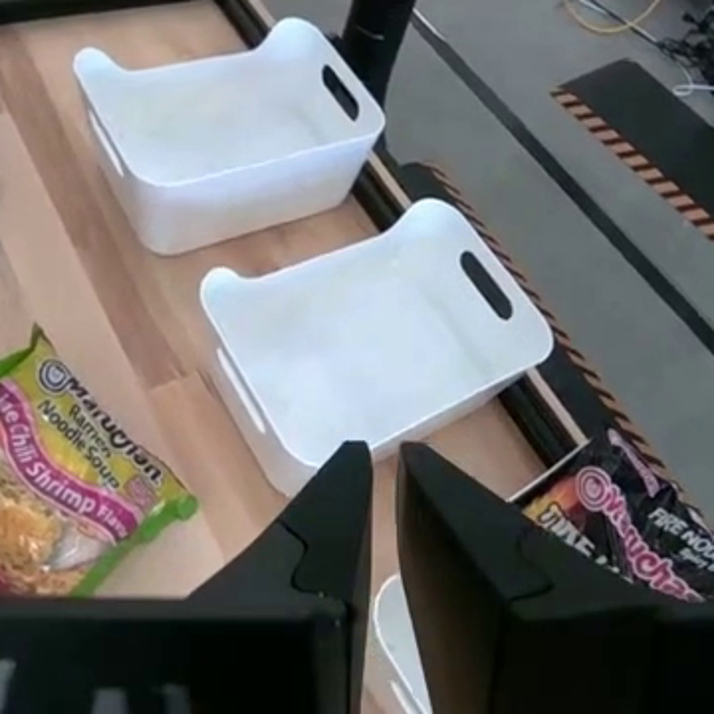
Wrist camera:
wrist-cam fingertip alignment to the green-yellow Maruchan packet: Left 163 millimeters / down 123 millimeters.
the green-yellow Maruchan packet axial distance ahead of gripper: 194 millimeters.
